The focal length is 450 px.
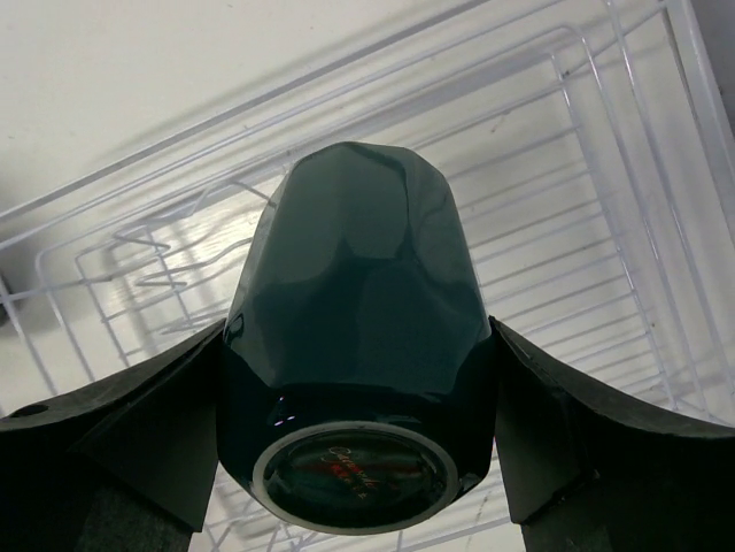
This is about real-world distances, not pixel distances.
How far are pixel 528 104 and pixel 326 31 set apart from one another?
149 millimetres

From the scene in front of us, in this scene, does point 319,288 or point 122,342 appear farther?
point 122,342

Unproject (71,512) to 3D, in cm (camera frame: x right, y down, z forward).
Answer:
(-4.8, 3.7, 7.0)

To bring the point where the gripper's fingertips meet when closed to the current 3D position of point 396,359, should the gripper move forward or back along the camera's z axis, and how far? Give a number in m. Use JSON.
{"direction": "back", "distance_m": 0.050}

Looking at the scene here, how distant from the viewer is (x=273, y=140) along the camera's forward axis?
0.326m

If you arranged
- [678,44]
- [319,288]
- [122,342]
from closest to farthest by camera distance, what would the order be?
1. [319,288]
2. [678,44]
3. [122,342]

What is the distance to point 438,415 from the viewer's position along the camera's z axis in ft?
0.313

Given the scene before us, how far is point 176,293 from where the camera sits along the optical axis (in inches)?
13.75

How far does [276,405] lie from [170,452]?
28 millimetres

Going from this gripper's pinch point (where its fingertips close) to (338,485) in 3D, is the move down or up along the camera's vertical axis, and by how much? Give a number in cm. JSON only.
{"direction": "down", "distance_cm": 3.3}

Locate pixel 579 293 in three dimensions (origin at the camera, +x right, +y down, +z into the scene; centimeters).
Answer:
(14.8, 1.5, 32.9)

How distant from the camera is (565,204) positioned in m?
0.320

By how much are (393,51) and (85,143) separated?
0.779ft

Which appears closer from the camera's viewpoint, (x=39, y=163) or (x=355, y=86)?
(x=355, y=86)

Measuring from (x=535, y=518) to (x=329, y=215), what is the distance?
0.297 ft

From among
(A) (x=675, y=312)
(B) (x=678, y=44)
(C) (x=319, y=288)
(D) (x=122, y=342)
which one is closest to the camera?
(C) (x=319, y=288)

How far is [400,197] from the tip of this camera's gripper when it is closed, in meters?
0.045

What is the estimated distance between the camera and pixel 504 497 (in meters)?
0.358

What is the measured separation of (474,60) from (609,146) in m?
0.111

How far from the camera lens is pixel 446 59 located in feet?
1.014

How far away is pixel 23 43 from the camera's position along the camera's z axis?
32.5cm

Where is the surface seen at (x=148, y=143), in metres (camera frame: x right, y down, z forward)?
(-0.168, -0.096, 0.331)

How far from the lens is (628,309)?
1.078 feet

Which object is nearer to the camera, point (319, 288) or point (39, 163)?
point (319, 288)

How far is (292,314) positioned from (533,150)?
0.871 ft

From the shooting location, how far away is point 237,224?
0.338m

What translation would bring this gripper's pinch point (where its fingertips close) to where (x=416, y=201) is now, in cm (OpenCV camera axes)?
(1.9, -4.2, 0.2)
